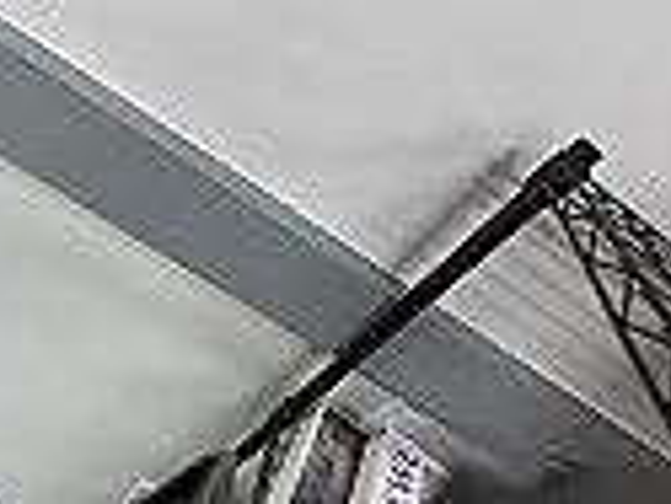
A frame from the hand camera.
Could you work out the distance between pixel (99,281) and pixel (115,361)? Report lengths in inches. 6.4
Could you work out the distance between pixel (448,324) and pixel (662,34)? Report lengths in inches. 13.9
Could you work out the distance between pixel (104,93) and pixel (480,410)? Report lengths in inches. 24.3
Need the farther of pixel (104,93) and pixel (115,361) from the camera. pixel (115,361)
How far from the camera would you say pixel (662,34) is? Report lengths in inches. 17.4
Camera distance of pixel (99,281)? Report lengths in inches. 25.4
